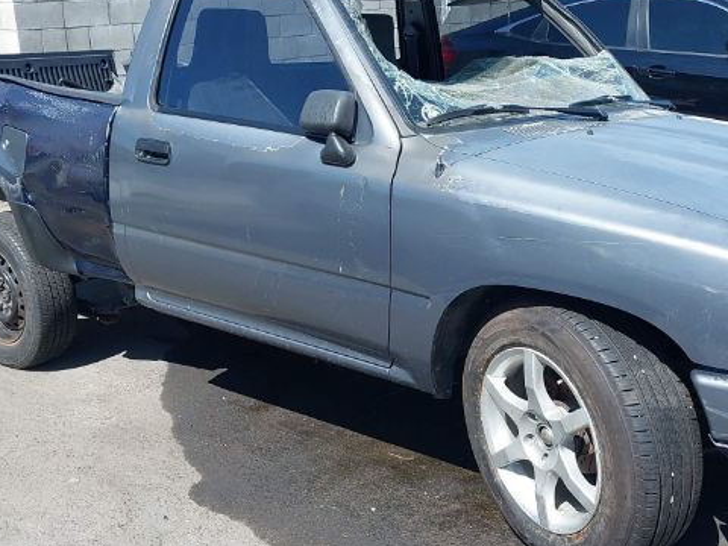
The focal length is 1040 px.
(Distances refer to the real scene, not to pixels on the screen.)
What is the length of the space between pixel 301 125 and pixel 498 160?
0.72m

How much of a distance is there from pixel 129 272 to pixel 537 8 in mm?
2119

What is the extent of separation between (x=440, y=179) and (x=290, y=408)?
1668mm

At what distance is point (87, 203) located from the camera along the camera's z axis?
4.44m

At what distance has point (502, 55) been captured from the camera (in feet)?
14.2

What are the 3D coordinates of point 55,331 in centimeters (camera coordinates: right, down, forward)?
(-141, 27, 497)

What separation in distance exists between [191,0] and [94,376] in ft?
6.18

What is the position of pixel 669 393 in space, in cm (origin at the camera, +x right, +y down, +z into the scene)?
(87, 34, 289)

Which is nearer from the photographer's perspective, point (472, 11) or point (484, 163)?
point (484, 163)

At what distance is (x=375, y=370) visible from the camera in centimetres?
369

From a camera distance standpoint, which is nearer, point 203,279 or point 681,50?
point 203,279

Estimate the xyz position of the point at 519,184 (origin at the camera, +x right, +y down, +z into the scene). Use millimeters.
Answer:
(477, -272, 3174)

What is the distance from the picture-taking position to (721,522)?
3.56 m

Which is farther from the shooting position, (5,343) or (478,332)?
(5,343)

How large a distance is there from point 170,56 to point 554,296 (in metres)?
1.95

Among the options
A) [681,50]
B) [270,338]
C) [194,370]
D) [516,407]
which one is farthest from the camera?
[681,50]

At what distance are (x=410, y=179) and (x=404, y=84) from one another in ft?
1.55

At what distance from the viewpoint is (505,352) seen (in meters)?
3.22

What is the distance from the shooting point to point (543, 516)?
3.24 m

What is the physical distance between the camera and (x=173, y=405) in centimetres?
471

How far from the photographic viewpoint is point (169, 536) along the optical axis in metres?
3.64

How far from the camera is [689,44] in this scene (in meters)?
7.82

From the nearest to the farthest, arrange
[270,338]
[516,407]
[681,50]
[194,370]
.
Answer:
1. [516,407]
2. [270,338]
3. [194,370]
4. [681,50]
